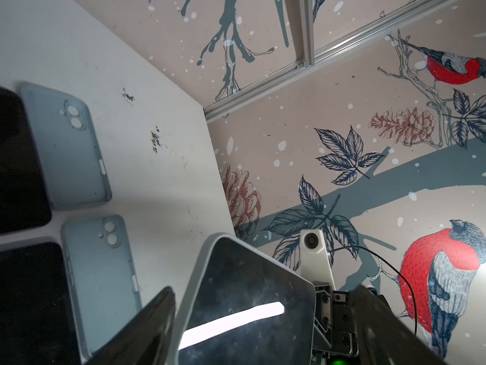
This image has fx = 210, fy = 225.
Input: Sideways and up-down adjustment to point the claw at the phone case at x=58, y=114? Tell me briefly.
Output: 27.3 cm to the left and 3.6 cm up, roughly.
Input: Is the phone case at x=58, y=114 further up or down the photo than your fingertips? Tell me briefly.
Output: The phone case at x=58, y=114 is further up in the photo.
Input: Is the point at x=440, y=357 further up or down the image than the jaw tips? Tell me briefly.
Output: The point at x=440, y=357 is further down in the image.
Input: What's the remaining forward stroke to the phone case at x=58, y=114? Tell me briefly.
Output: 21.8 cm from the fingertips.
